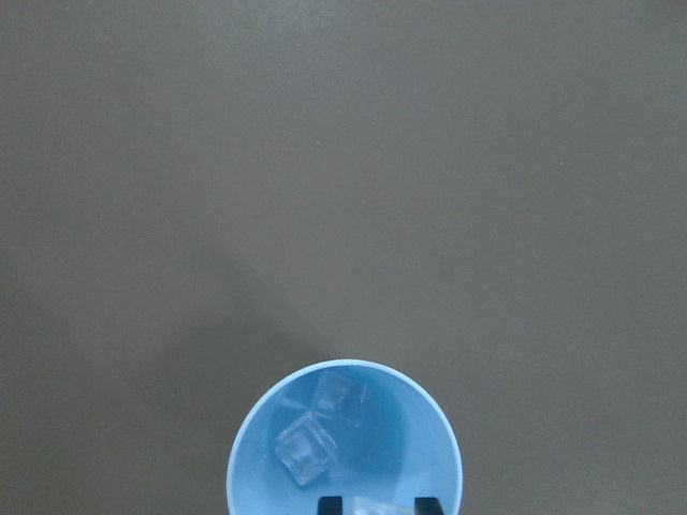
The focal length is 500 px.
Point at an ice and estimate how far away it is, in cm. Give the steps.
Position in the image: (306, 447)
Endpoints: (289, 426), (322, 472)
Size in the image = sqrt((322 - 289)**2 + (472 - 426)**2) = 57 px
Physical size ~ 2.6 cm
Distance = focal length * physical size / size in the image = 500 * 2.6 / 57 = 22.8 cm
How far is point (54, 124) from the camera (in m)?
0.245
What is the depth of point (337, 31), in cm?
26.4
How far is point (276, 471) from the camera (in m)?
0.225
